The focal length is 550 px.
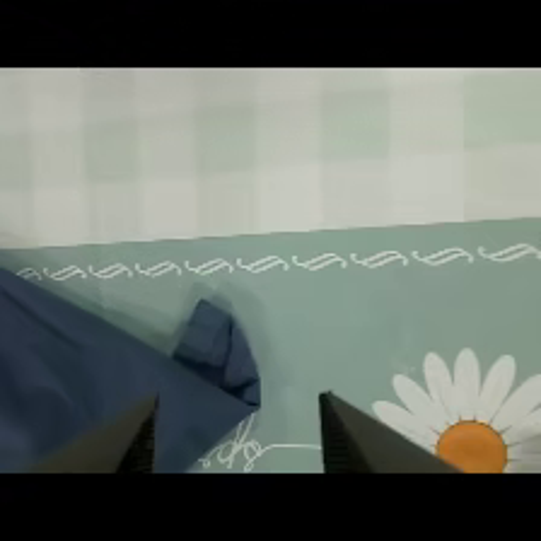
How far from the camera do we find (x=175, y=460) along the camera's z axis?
14.17 inches

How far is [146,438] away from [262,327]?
0.601ft

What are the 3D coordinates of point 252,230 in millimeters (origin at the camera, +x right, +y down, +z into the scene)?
(11, -44, 346)

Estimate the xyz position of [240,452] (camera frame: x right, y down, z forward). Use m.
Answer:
(0.004, 0.099, 0.360)

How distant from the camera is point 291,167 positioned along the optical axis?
336mm

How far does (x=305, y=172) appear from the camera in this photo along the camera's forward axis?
334 millimetres

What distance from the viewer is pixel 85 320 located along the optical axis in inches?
14.77

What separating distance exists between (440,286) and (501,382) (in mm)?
64

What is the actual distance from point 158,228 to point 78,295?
0.248ft

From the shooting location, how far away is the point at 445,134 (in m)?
0.312

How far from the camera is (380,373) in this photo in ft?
1.089

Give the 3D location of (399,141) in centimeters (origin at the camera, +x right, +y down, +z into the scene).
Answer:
(9.5, -9.2, 31.9)

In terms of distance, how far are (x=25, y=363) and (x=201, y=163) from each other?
0.185m

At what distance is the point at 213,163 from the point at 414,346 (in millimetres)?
166

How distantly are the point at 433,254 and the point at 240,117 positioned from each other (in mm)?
143

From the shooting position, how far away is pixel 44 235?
0.386 meters

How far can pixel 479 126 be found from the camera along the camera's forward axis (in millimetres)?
307

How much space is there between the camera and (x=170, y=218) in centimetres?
36.0
